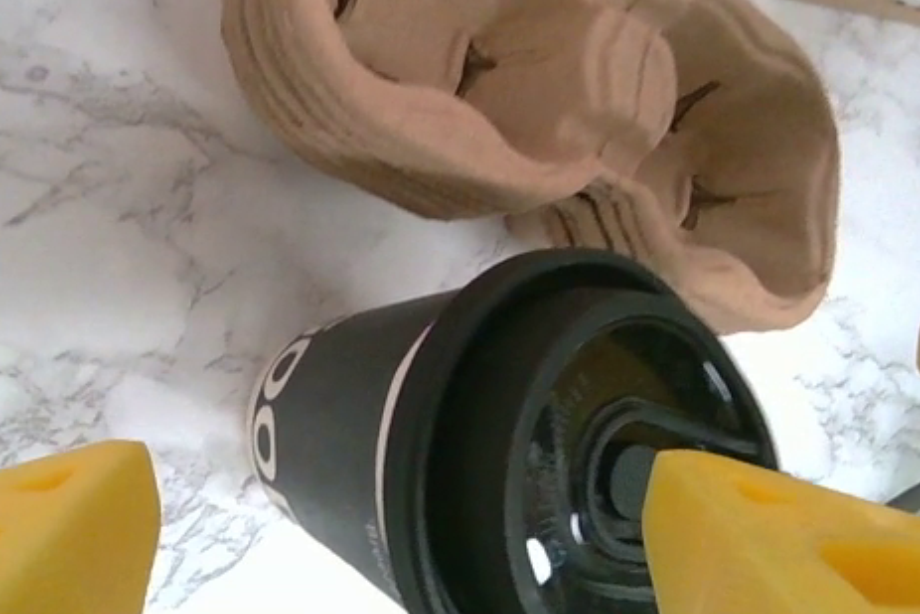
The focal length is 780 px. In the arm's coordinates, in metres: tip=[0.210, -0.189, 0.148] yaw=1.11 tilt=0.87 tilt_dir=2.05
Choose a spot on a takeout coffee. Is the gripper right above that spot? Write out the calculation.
Takeout coffee: pixel (450, 505)
Going straight down, the gripper lands at: (115, 413)
Error right in the picture ≈ 0.027 m
Error up in the picture ≈ -0.009 m
Picture right, in the arm's axes = (cos(yaw), sin(yaw)) = (cos(1.11), sin(1.11)) = (0.445, 0.896)
Picture up, in the arm's axes = (-sin(yaw), cos(yaw)) = (-0.896, 0.445)
Move = error right · picture right + error up · picture up = 0.027 · (0.445, 0.896) + (-0.009) · (-0.896, 0.445) = (0.020, 0.020) m
Target = tip + move = (0.210, -0.189) + (0.020, 0.020) = (0.230, -0.169) m
Length of the move = √(0.020² + 0.020²) = 0.028 m
Lined up (within 0.02 m)? 0.028 ≥ 0.02, so no
